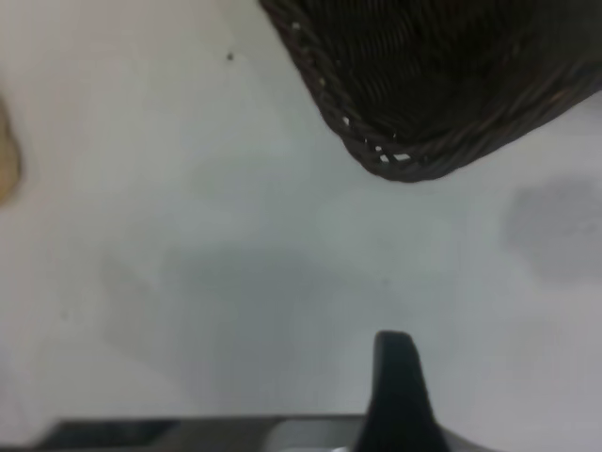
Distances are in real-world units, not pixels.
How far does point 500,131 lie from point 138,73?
277 millimetres

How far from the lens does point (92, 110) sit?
429 mm

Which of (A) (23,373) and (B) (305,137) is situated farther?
(A) (23,373)

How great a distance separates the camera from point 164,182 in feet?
1.349

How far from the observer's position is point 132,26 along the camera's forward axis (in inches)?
15.95

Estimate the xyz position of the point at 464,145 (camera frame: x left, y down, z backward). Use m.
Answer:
(-0.066, -0.033, -0.225)

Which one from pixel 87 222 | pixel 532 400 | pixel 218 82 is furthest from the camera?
pixel 87 222

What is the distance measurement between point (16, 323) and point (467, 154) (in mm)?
425

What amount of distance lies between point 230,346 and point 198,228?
3.43 inches

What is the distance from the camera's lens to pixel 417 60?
12.50 inches

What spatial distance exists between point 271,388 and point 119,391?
140 mm

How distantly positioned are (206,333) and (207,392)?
1.78 inches

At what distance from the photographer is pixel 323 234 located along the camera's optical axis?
0.364 metres

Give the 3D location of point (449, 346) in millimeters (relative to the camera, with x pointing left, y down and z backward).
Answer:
(-91, 68, -340)

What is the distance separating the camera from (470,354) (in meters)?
0.335

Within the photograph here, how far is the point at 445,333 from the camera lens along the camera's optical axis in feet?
1.116

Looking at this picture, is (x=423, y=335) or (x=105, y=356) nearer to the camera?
(x=423, y=335)

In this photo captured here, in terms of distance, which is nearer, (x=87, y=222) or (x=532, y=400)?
(x=532, y=400)

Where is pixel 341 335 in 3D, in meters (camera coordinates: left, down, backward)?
(-0.030, 0.068, -0.369)

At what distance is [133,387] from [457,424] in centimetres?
25.0

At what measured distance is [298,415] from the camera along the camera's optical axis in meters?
0.395

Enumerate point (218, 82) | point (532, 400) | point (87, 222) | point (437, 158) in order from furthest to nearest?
1. point (87, 222)
2. point (218, 82)
3. point (532, 400)
4. point (437, 158)

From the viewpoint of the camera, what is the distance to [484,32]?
30.6cm
